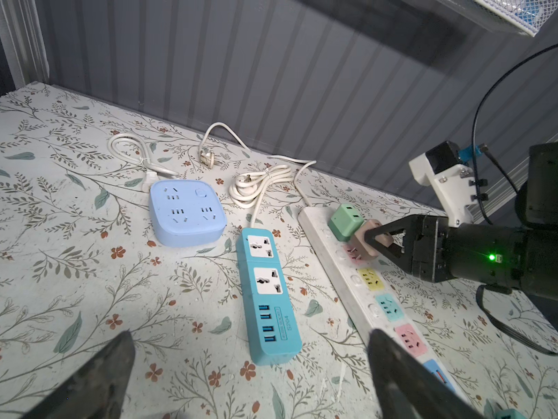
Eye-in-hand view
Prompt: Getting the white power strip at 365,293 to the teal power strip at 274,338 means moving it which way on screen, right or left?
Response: left

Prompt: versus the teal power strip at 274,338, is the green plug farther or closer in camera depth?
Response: farther

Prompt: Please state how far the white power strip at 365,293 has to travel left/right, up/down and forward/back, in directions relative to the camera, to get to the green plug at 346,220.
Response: 0.9 cm to the left / 9.4 cm up / 4.2 cm forward

